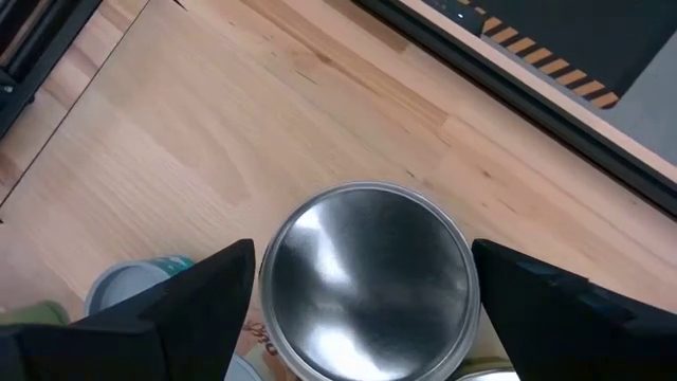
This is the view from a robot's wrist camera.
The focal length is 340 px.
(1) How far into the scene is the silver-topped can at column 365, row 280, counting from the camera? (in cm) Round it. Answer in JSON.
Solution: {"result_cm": 10}
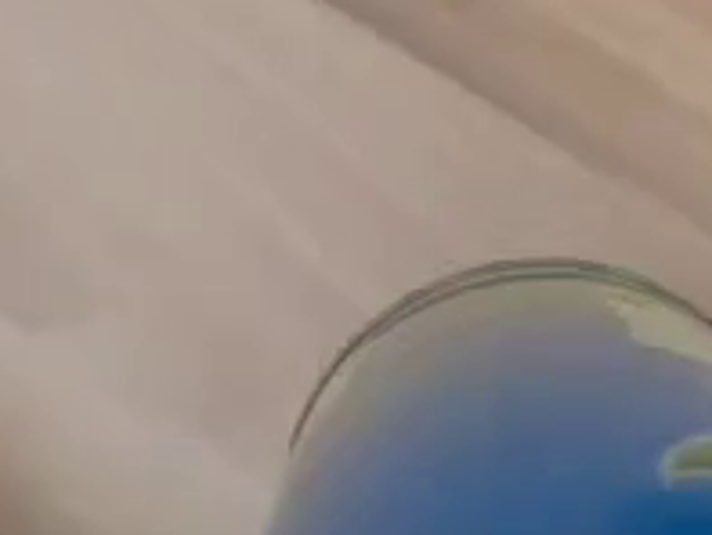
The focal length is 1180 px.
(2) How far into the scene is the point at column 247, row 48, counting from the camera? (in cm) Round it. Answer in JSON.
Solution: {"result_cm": 22}
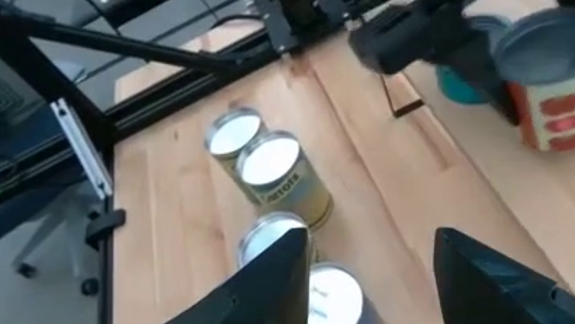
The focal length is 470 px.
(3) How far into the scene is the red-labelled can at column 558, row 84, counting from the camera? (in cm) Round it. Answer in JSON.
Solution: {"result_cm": 24}
